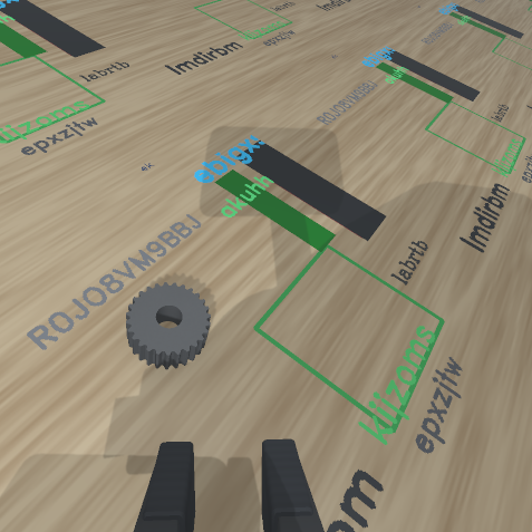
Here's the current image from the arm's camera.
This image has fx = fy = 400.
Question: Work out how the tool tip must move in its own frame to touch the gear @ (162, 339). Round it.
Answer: left: 2 centimetres, up: 2 centimetres, forward: 5 centimetres

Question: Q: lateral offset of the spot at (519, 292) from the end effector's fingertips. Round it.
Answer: right: 16 centimetres

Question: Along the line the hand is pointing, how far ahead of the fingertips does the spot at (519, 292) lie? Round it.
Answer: 11 centimetres

